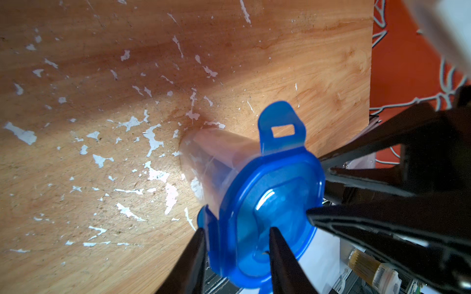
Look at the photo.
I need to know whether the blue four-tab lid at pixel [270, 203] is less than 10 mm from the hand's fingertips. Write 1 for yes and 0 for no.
0
